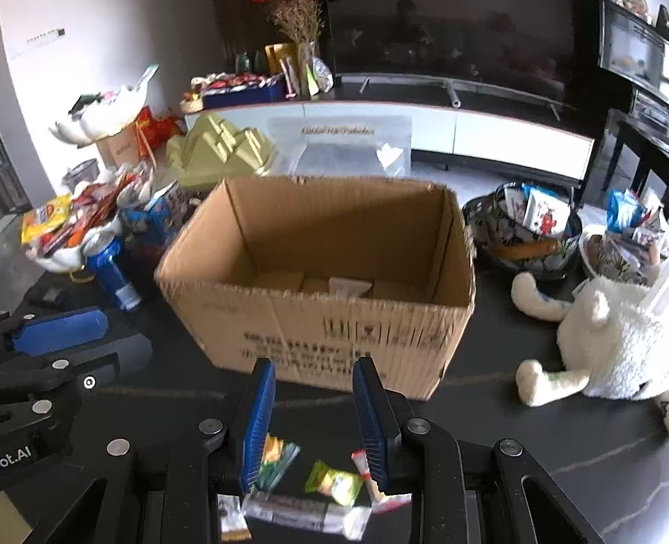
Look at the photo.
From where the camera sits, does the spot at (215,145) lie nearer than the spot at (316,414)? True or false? false
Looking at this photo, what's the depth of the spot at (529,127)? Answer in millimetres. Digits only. 1015
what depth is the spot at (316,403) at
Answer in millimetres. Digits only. 293
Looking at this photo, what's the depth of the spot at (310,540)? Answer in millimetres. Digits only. 194
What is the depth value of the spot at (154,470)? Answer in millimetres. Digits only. 56
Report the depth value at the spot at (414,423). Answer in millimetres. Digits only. 78
